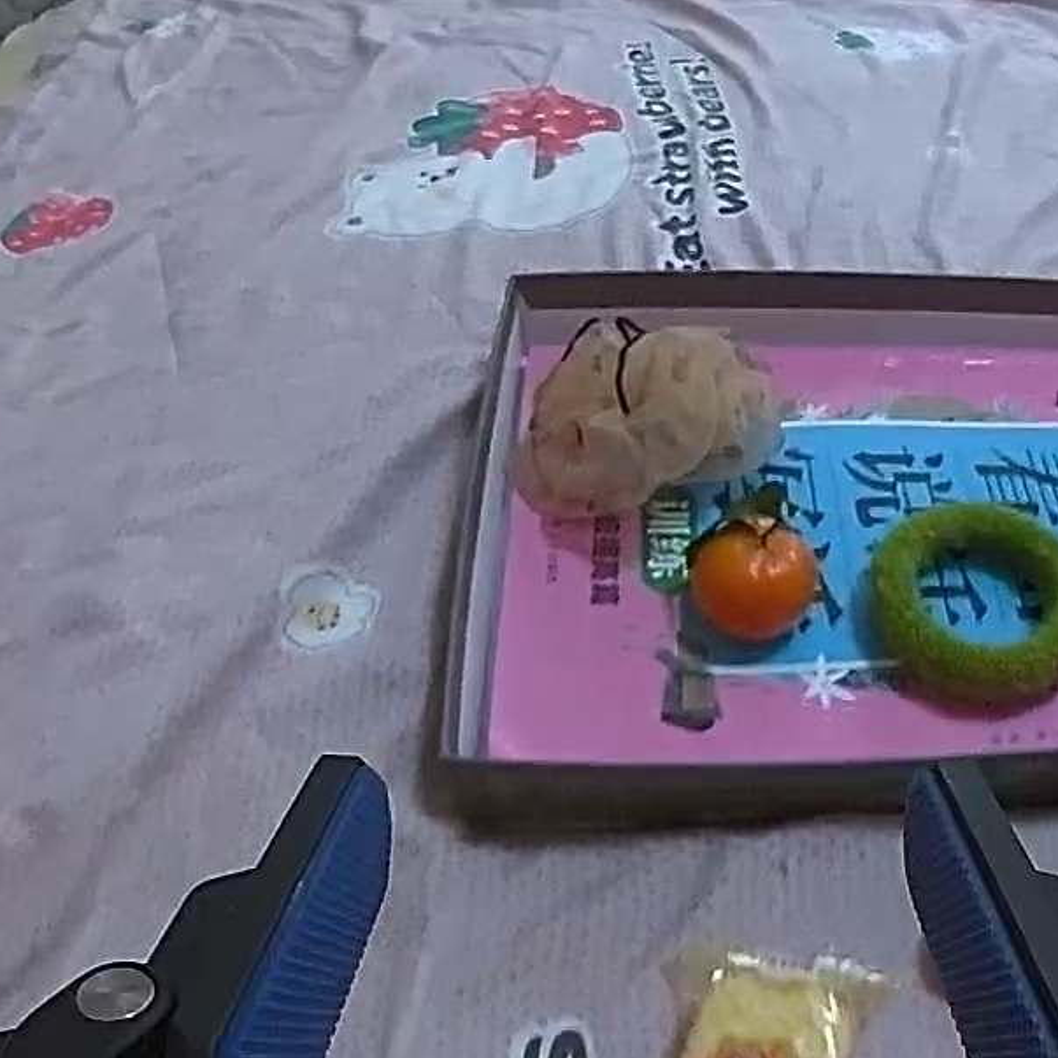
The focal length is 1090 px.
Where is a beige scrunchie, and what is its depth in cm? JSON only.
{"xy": [641, 420], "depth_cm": 35.6}
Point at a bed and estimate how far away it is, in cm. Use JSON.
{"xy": [9, 630], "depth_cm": 32.7}
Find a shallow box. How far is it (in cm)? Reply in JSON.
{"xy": [483, 560], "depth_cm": 34.9}
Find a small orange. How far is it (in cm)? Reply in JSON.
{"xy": [755, 581], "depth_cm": 32.7}
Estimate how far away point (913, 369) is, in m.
0.43
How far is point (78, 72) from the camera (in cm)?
65.0
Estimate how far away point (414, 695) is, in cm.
32.2
